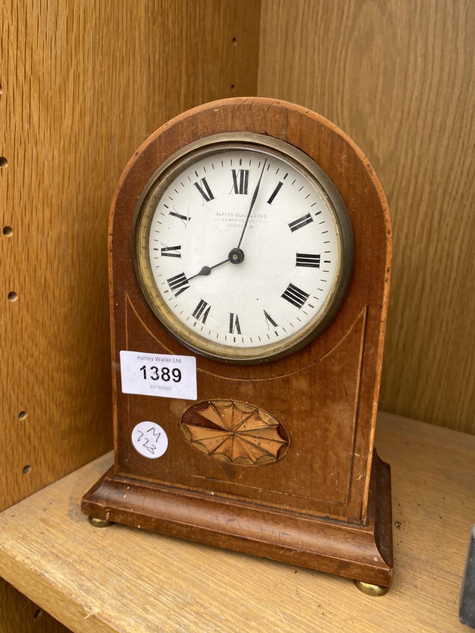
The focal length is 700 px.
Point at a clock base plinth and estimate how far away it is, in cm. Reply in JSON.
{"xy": [258, 524], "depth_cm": 35.3}
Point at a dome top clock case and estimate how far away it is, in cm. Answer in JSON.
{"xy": [257, 337], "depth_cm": 34.2}
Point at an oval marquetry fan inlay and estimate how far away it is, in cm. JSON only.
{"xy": [234, 432], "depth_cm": 35.6}
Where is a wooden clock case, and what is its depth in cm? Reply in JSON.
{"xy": [294, 387], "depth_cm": 34.4}
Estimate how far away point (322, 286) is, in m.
0.33
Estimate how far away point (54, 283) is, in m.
0.39
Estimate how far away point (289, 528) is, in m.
0.35
